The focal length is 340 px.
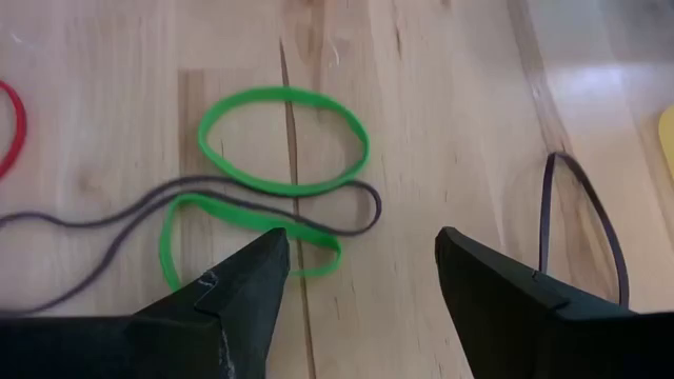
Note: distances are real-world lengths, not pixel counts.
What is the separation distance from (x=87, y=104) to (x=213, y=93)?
4.8 cm

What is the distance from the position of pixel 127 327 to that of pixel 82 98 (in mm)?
137

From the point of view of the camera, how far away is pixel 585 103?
0.171 meters

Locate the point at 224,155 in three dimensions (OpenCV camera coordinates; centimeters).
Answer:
(-4.4, -1.3, 13.8)

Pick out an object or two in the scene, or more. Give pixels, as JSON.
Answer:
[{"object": "long thin dark band", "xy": [190, 192]}]

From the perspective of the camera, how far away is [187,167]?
13.4 centimetres

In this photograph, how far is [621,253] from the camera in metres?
0.154

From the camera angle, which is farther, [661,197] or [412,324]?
[661,197]

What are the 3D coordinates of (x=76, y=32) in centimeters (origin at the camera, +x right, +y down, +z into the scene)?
(-10.7, -6.4, 13.9)

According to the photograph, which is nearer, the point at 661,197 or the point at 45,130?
the point at 45,130

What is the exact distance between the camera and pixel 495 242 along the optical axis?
0.147 meters

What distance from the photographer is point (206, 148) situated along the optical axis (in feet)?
0.446

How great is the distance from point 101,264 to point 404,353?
117mm

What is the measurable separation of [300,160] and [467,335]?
0.088 m

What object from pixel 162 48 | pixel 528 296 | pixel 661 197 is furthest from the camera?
pixel 661 197

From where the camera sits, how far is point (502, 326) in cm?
7.2

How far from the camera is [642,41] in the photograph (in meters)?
0.186

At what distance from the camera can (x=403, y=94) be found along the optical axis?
0.156 metres
